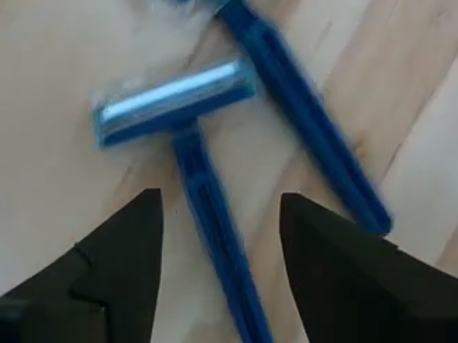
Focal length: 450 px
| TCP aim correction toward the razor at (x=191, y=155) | Left 7 millimetres, up 6 millimetres. |
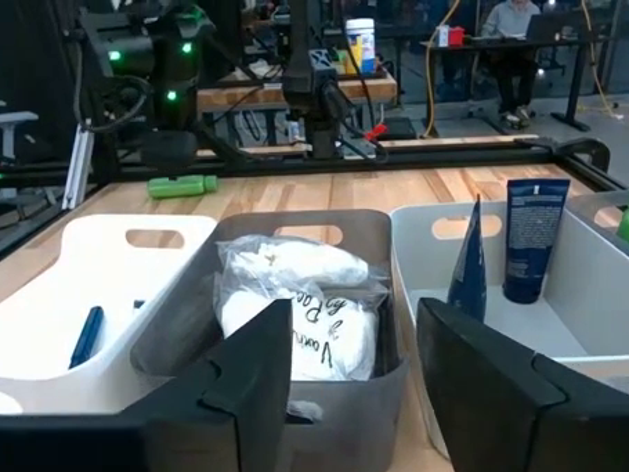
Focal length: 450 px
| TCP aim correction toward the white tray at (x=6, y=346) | Left 234 millimetres, down 122 millimetres. |
